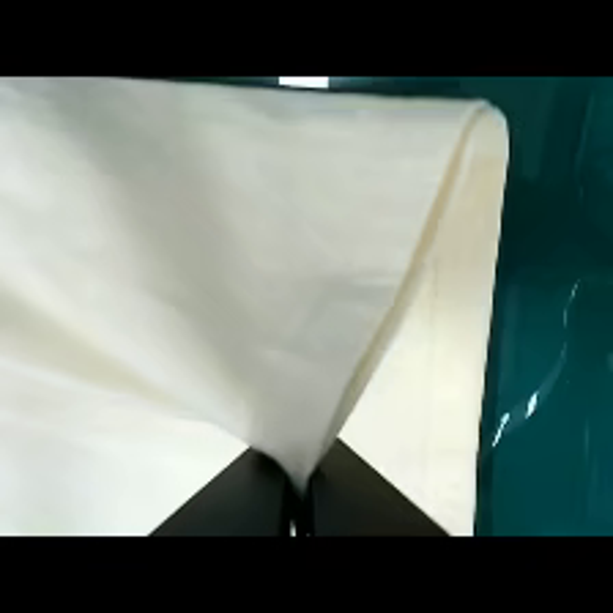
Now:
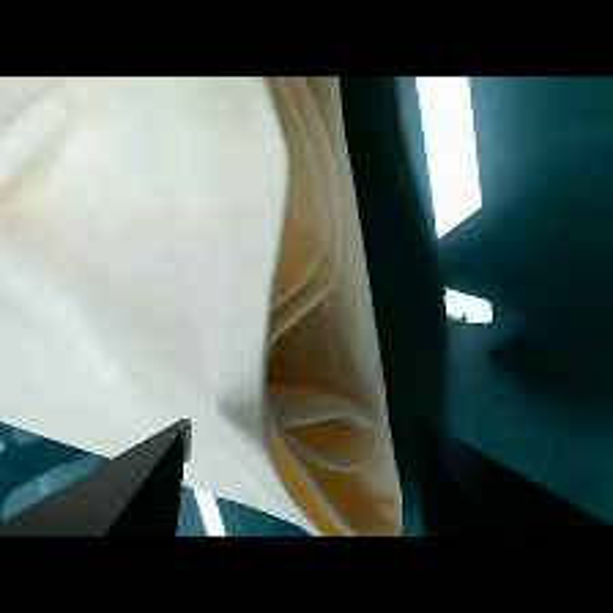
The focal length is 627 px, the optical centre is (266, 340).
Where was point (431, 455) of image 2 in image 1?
on the gripper
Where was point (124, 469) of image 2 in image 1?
on the gripper
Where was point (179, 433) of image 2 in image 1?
on the gripper
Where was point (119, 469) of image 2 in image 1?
on the gripper
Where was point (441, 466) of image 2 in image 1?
on the gripper
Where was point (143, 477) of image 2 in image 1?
on the gripper
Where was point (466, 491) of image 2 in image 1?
on the gripper
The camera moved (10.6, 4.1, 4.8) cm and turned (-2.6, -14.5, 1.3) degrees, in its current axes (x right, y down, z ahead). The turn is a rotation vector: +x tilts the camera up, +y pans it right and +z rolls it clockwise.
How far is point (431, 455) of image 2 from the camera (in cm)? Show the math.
Same point in image 1: it moves with the camera, so can't triangulate
Depth by eye ≈ 14.4 cm
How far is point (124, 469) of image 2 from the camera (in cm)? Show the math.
Same point in image 1: it moves with the camera, so can't triangulate
Depth by eye ≈ 13.3 cm
